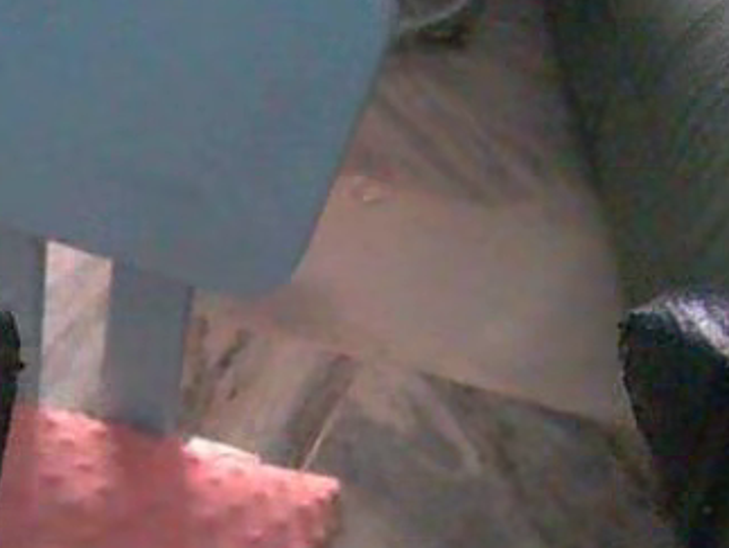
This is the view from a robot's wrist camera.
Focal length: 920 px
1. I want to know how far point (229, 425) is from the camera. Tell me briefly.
Estimated at 0.953 m.
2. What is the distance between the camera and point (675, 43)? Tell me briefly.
It's about 0.950 m away.
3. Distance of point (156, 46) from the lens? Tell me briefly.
Estimated at 0.395 m.
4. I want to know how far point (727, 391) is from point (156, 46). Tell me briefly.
About 0.351 m apart.
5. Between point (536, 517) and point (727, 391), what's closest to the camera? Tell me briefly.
point (727, 391)
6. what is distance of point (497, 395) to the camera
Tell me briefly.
The camera is 1.044 m from point (497, 395).
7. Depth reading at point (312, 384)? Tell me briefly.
Estimated at 1.006 m.
